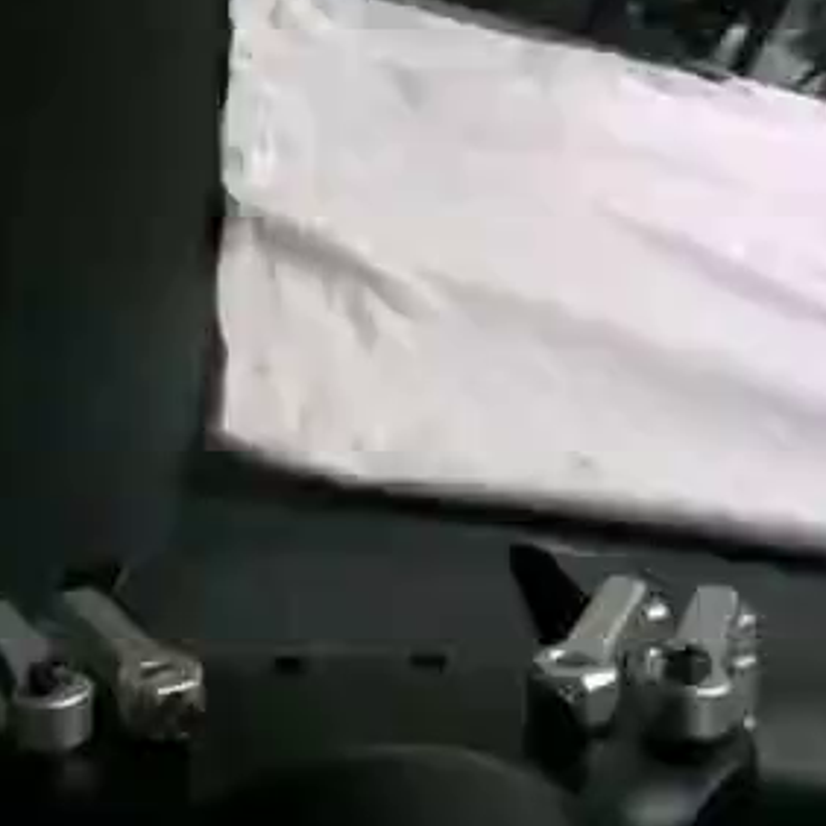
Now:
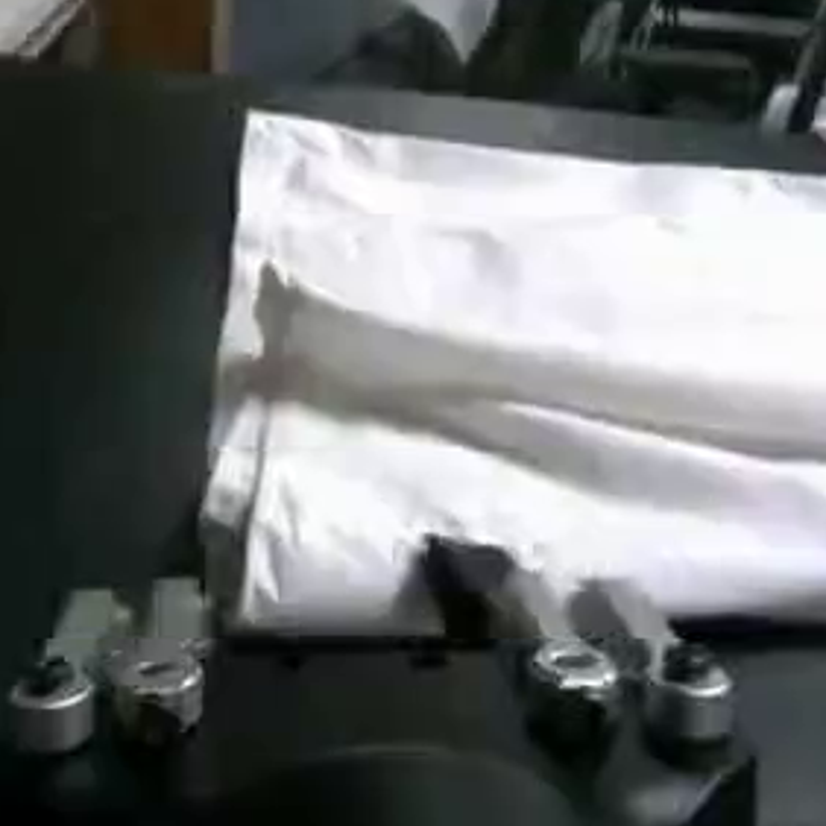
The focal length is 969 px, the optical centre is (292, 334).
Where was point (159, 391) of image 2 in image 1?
[100, 176]
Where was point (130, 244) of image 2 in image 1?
[89, 67]
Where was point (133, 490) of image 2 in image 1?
[73, 237]
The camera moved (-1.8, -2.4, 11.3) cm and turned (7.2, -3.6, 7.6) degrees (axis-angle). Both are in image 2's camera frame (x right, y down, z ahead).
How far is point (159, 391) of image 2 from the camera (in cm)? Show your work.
Match in image 1: (100, 176)
Lens distortion: small
With the camera's turn undone = (100, 176) rotated by (-7.2, 3.6, -7.6) degrees = (153, 322)
Disparity in y = 322 - 391 = -69 px
Pixels from centre = 322 - 334 = -12 px
Depth = (focal length * move down - pixels from centre * move ahead) / disparity = (969 * (-2.4) - (-12) * 11.3) / (-69) = (-2325.6 - (-135.6)) / (-69) = -2190 / (-69) = 31.7 cm
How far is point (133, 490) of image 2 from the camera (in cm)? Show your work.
Match in image 1: (73, 237)
Lens distortion: small
With the camera's turn undone = (73, 237) rotated by (-7.2, 3.6, -7.6) degrees = (134, 385)
Disparity in y = 385 - 490 = -105 px
Pixels from centre = 385 - 334 = 51 px
Depth = (focal length * move down - pixels from centre * move ahead) / disparity = (969 * (-2.4) - 51 * 11.3) / (-105) = (-2325.6 - 576.3) / (-105) = -2901.9 / (-105) = 27.6 cm
